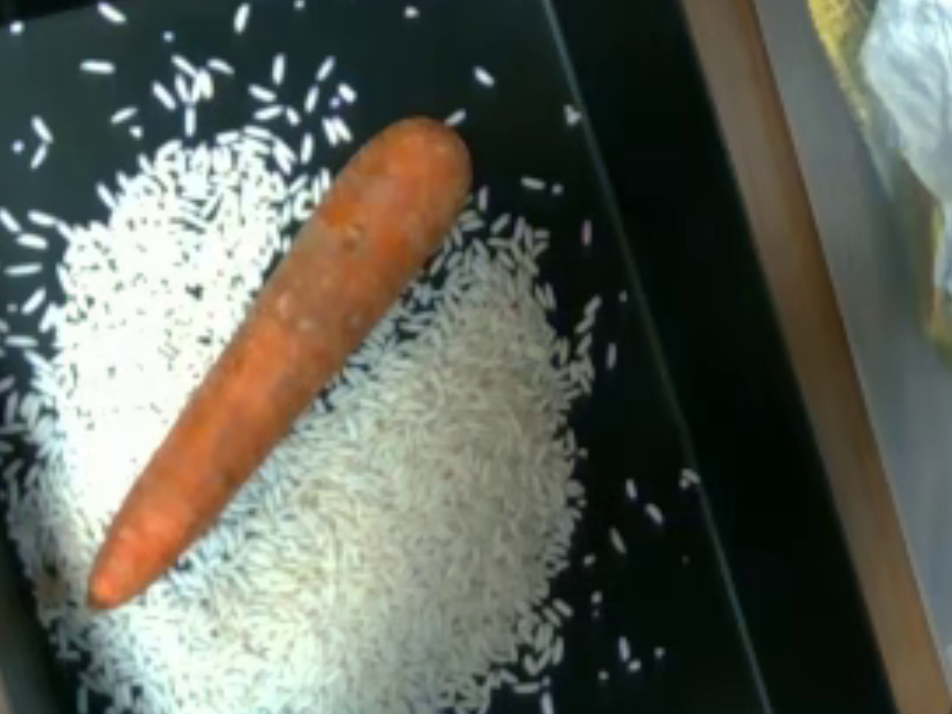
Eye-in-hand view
check: width of the carrot at column 379, row 225 < 1 centimetre?
no
Quick question, how long is the carrot at column 379, row 225? No need to be exact. Spell it out.
thirteen centimetres
Quick one: depth of the carrot at column 379, row 225? No need to be exact. Spell it out.
twenty-five centimetres
